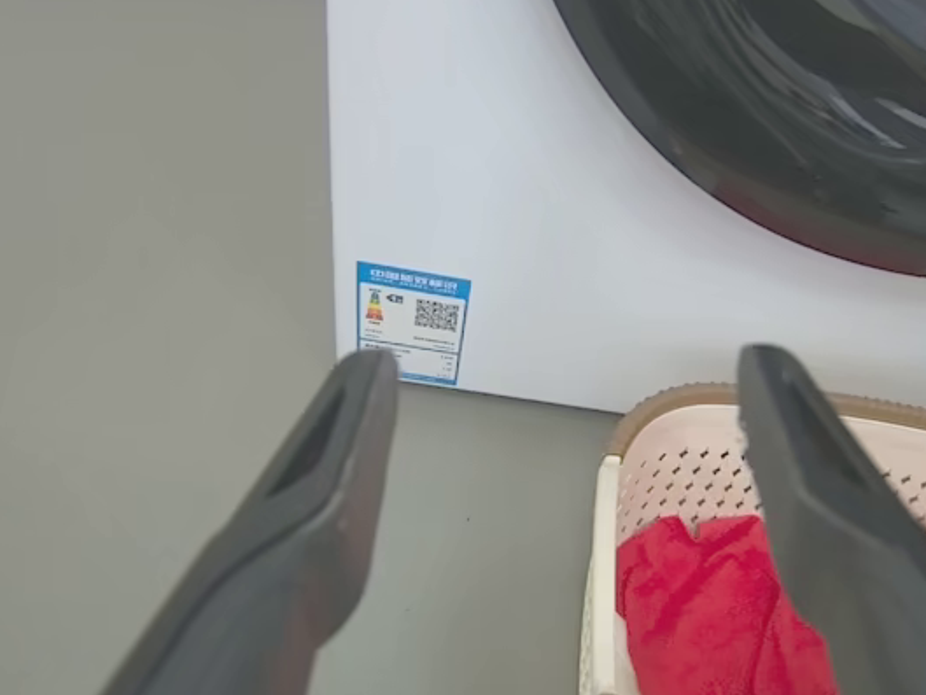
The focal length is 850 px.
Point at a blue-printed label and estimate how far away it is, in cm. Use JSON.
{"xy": [410, 300], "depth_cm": 52.9}
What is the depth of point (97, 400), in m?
0.555
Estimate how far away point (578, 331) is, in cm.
53.6
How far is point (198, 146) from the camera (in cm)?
72.5
